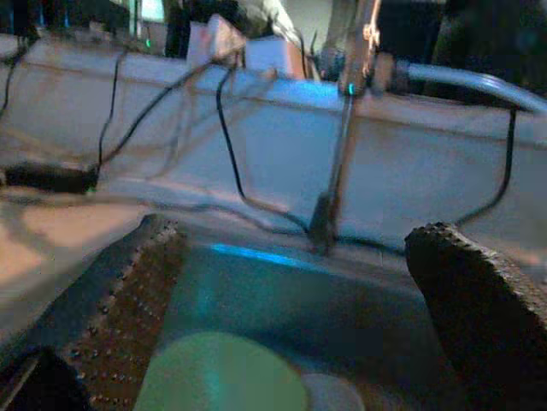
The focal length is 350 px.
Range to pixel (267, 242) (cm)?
Its depth is about 49.8 centimetres.
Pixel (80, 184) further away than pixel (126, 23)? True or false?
false
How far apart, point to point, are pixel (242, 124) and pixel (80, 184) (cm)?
About 28.7 centimetres.
